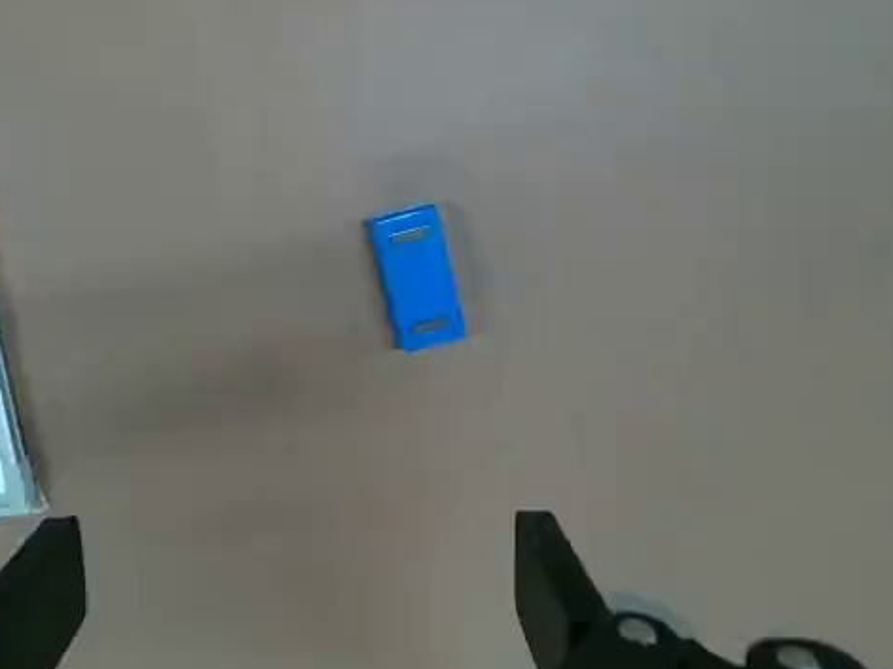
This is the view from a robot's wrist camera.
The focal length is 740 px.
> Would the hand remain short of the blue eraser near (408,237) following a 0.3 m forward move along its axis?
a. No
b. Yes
b
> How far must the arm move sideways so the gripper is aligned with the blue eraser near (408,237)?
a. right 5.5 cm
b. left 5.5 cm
a
